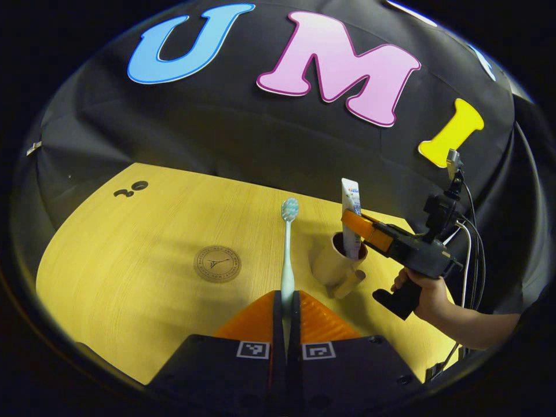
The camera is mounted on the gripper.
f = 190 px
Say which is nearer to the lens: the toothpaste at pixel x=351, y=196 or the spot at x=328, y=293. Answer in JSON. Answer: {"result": "toothpaste at pixel x=351, y=196"}
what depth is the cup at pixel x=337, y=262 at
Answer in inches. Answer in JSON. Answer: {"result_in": 11.2}
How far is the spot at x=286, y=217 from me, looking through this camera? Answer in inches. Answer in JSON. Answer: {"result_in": 6.6}
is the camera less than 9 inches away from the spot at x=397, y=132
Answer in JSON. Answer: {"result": false}
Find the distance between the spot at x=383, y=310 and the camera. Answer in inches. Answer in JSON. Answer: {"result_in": 11.4}
